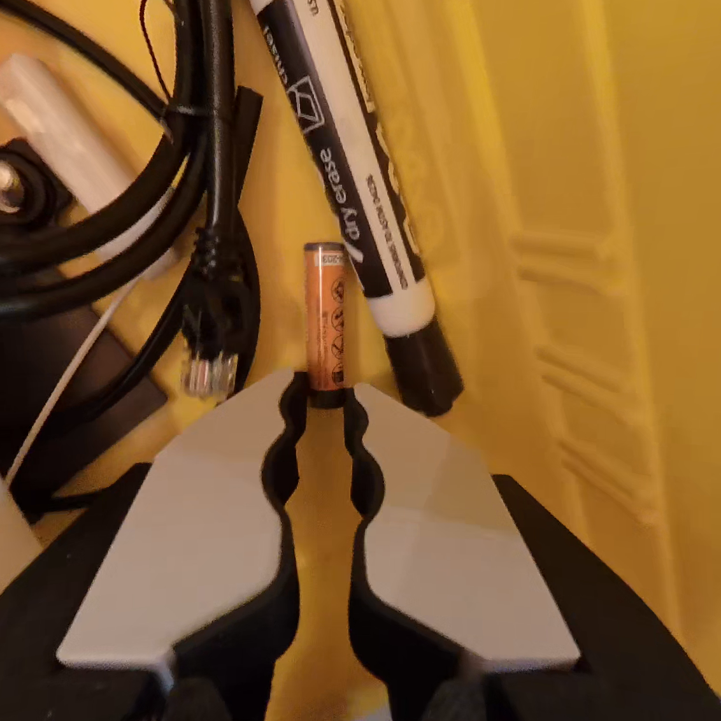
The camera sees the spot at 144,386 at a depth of 13.7 centimeters.
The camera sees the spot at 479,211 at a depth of 10.6 centimeters.
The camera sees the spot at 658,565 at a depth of 10.0 centimeters.
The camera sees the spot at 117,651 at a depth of 5.9 centimeters.
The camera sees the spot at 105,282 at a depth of 10.2 centimeters.
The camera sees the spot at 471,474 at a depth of 9.3 centimeters.
